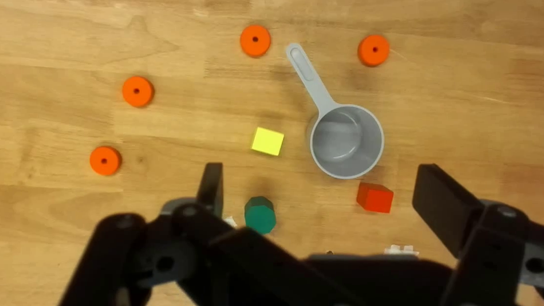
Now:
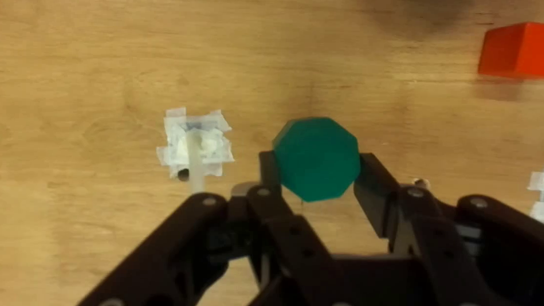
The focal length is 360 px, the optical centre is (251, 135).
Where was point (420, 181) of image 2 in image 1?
[329, 251]
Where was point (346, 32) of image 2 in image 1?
[293, 181]
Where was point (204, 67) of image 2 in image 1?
[224, 196]
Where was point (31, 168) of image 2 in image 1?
hidden
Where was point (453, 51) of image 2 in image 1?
[344, 191]
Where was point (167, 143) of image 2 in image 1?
hidden
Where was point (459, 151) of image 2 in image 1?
[348, 238]
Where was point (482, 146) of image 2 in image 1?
[359, 235]
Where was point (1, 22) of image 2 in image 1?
[129, 174]
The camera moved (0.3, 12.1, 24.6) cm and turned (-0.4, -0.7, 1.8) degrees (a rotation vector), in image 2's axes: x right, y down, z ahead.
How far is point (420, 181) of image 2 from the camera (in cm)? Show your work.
In image 1: (329, 251)
Lens distortion: small
Corrected for the turn = (329, 251) rotated by (0.4, 0.7, -1.8) degrees = (337, 246)
Shift in x = 337 - 420 = -83 px
Pixels from centre = 337 - 251 = 86 px
Depth = (focal length * move right - pixels from centre * move ahead) / shift = (360 * 0.3 - 86 * 24.6) / (-83) = (108 - 2115.6) / (-83) = -2007.6 / (-83) = 24.2 cm
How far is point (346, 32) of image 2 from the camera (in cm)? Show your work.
In image 1: (293, 181)
Lens distortion: small
Corrected for the turn = (293, 181) rotated by (0.4, 0.7, -1.8) degrees = (299, 177)
Shift in y = 177 - 32 = 145 px
Pixels from centre = 177 - 135 = 42 px
Depth = (focal length * move down - pixels from centre * move ahead) / shift = (360 * 12.1 - 42 * 24.6) / 145 = (4356 - 1033.2) / 145 = 3322.8 / 145 = 22.9 cm
